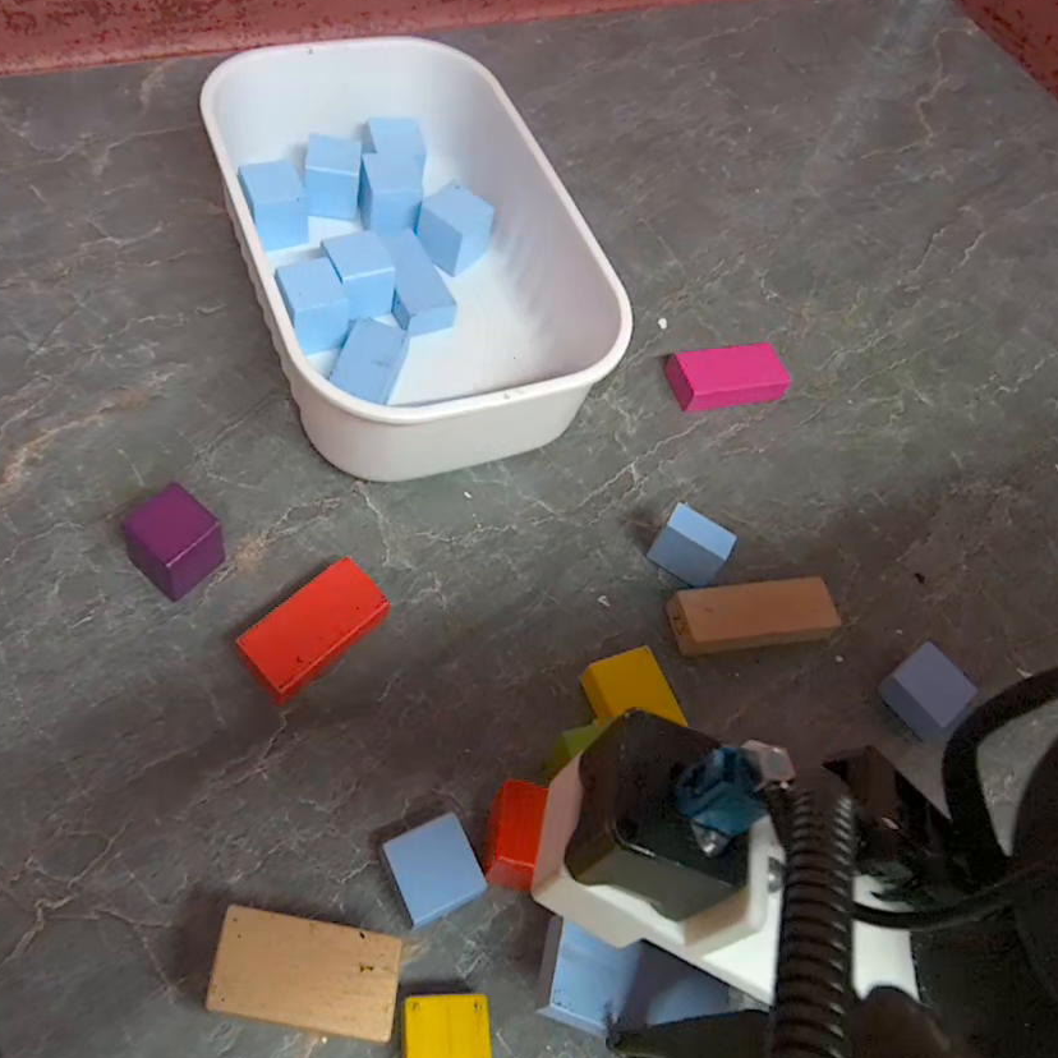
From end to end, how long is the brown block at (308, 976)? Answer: roughly 59 millimetres
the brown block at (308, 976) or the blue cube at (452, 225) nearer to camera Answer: the brown block
